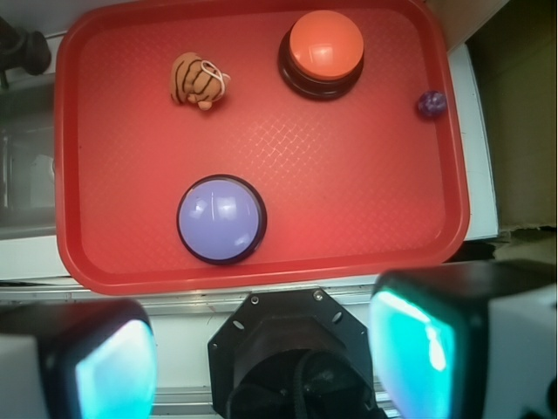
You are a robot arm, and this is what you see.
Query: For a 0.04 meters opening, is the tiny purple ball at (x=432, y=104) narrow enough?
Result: Yes
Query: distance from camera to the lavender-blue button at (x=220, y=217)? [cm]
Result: Roughly 25 centimeters.
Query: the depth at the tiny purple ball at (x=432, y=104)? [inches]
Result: The tiny purple ball at (x=432, y=104) sits about 11 inches away.
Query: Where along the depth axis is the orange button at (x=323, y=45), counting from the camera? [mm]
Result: Approximately 259 millimeters.
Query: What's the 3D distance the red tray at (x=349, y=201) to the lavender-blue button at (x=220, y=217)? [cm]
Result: About 13 centimeters.
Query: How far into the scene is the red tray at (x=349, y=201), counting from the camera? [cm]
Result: Maybe 29 centimeters.
